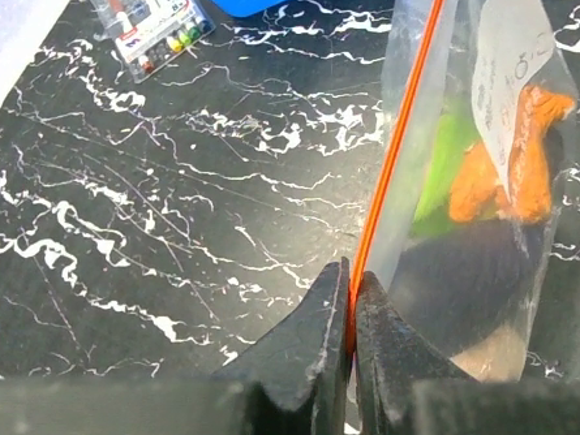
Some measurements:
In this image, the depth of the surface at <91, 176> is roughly 580mm.
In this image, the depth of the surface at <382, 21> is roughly 507mm.
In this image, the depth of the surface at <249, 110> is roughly 531mm.
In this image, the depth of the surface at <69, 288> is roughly 537mm.
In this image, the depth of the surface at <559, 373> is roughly 344mm.
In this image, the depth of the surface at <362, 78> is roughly 492mm.
